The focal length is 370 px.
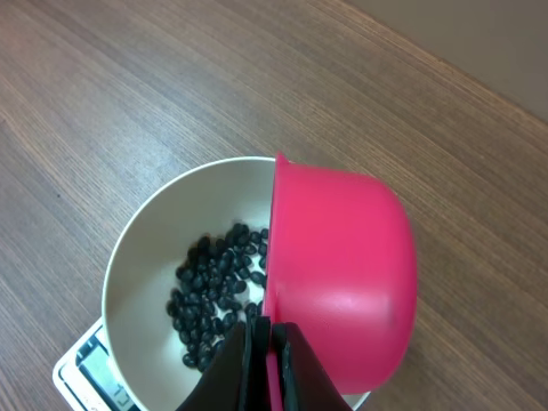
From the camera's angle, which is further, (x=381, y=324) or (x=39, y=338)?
(x=39, y=338)

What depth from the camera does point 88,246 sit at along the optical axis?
326 millimetres

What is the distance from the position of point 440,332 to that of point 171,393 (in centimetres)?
21.2

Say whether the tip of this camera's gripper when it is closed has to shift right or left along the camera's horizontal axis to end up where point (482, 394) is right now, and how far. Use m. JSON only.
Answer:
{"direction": "right", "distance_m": 0.161}

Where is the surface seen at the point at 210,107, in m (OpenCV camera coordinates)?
(-0.066, -0.101, 0.383)

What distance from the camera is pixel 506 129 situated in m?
0.373

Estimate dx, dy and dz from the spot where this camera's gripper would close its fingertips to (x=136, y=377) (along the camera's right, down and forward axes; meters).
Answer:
(-0.073, 0.059, 0.104)

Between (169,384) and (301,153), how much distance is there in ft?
0.756

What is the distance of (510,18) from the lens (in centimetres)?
42.1

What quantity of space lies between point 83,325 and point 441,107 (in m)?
0.393

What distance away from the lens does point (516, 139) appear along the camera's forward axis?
368mm

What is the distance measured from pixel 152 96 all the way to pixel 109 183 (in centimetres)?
10.6

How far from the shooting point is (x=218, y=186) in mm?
255

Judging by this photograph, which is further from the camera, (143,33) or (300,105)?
(143,33)

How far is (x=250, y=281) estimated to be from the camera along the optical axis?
0.272m

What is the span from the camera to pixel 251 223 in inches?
11.07

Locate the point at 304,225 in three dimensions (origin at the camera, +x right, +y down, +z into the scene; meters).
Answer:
(0.009, 0.006, 0.110)

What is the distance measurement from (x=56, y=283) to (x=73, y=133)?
0.154 metres

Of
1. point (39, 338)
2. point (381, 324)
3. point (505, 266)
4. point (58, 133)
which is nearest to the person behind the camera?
point (381, 324)

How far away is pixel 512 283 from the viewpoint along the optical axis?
315mm

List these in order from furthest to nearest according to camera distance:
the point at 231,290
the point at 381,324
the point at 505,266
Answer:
the point at 505,266
the point at 231,290
the point at 381,324

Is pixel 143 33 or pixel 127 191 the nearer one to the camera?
pixel 127 191

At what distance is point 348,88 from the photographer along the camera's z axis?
1.286 feet

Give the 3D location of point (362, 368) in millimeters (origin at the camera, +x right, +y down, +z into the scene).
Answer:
(26, 48, 110)

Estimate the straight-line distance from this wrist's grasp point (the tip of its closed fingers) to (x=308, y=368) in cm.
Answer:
2.8

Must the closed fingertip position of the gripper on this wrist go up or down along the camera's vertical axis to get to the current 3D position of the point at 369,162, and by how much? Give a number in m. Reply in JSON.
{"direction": "up", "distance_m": 0.076}

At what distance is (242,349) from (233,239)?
0.667 ft
